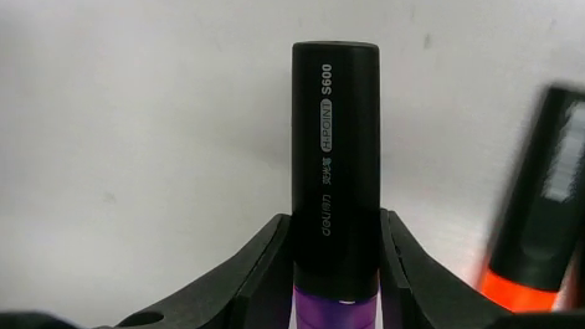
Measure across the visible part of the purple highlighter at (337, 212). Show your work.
Real size ≈ 2.4 cm
Edge pixels: (293, 212), (378, 212)
Size in the image = 378 − 293 = 85 px
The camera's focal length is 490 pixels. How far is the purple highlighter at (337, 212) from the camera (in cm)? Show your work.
Depth = focal length × real size / size in the image = 490 × 2.4 / 85 = 13.8 cm
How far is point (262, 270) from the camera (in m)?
0.10
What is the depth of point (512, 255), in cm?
18.1
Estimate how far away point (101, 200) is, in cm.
23.4
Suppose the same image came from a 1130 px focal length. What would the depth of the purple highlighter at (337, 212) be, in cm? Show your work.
Depth = focal length × real size / size in the image = 1130 × 2.4 / 85 = 31.9 cm
